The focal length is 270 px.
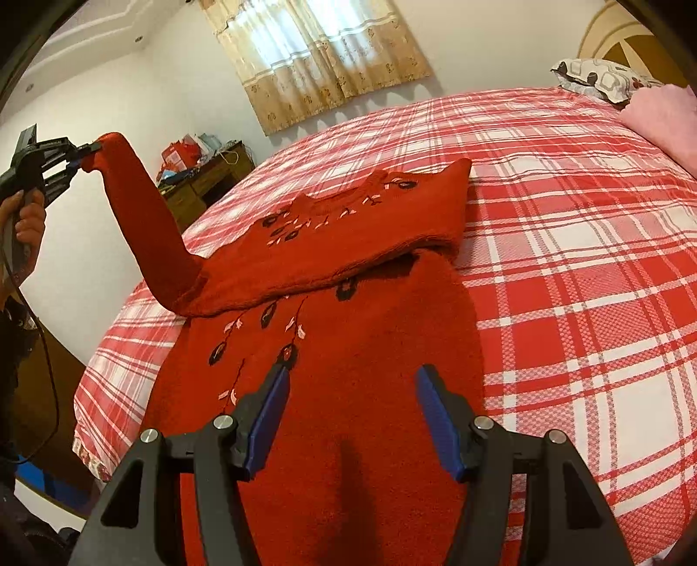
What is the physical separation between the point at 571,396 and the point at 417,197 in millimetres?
242

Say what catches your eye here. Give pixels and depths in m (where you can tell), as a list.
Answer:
- red sweater (349,348): 0.174 m
- plaid bed (588,270)

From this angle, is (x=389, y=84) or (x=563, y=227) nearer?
(x=563, y=227)

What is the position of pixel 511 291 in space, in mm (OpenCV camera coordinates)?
(108, -7, 158)

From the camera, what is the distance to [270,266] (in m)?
0.306

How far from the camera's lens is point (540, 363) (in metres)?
0.113

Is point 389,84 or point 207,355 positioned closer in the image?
point 207,355

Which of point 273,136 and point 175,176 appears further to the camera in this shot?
point 273,136

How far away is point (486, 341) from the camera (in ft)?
0.460

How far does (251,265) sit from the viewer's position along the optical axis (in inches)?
13.15

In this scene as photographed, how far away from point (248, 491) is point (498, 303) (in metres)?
0.201

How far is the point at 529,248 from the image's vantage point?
0.178m

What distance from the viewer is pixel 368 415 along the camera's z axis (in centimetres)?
13.5

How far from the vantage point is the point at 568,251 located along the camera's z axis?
0.507 ft

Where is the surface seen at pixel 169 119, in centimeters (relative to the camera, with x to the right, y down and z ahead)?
(-181.0, -181.0, 173.9)

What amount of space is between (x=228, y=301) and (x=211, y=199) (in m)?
2.176

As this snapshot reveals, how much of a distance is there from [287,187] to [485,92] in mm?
980

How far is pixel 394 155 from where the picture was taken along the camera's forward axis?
1.433 feet
